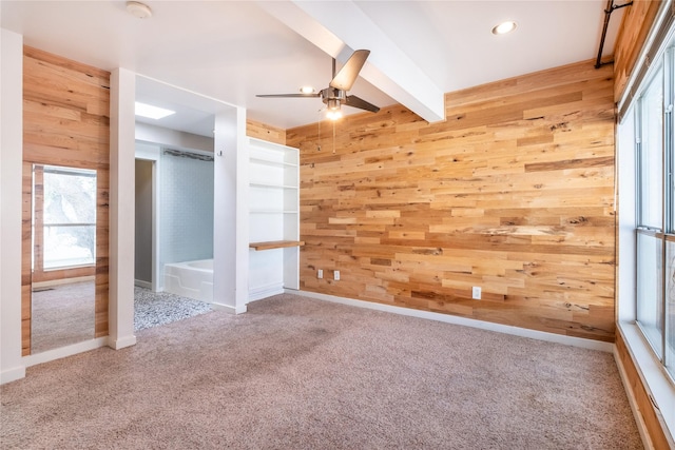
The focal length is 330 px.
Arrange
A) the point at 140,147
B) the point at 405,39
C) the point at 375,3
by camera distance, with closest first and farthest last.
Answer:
the point at 375,3, the point at 405,39, the point at 140,147

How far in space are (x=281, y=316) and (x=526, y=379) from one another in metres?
2.53

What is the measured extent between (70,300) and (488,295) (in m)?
3.93

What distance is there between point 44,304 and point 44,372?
1.76 ft

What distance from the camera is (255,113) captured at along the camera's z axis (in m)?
4.30

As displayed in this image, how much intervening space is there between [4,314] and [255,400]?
1948 mm

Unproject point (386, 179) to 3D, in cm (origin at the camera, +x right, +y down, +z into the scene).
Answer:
(62, -57, 411)

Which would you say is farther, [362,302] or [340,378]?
[362,302]

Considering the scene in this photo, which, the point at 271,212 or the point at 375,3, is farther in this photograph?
the point at 271,212

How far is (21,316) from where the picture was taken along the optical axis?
250cm

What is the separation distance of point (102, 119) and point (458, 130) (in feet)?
11.6

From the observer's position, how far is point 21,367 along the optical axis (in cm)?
239

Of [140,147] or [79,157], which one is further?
[140,147]

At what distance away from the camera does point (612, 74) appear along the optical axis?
9.27 feet

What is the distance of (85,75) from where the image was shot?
115 inches

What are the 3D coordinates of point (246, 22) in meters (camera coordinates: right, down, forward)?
(-0.64, -1.41, 2.28)

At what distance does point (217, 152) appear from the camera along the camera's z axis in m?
4.23

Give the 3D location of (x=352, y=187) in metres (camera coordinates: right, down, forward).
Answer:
(0.21, -0.51, 4.41)

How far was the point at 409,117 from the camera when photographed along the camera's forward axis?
12.9 feet

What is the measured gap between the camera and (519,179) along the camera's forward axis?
127 inches

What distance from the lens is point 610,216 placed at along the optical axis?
2840 millimetres

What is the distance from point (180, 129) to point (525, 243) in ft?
16.6

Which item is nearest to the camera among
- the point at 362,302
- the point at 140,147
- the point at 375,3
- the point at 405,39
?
the point at 375,3
